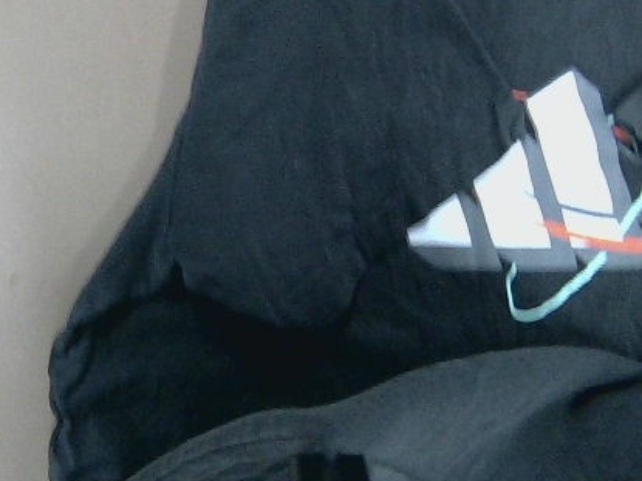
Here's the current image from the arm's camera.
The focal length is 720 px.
Q: what is distance of the surface at column 440, row 475 to the camera
No need to be exact.
A: 30 cm
Q: Work out how far the surface at column 149, row 361 is from the camera's viewpoint. No need to be exact.
A: 35 cm
Q: I'm trying to figure out if the surface at column 464, row 435 or the surface at column 633, row 133 is closer to the camera. Which?
A: the surface at column 464, row 435
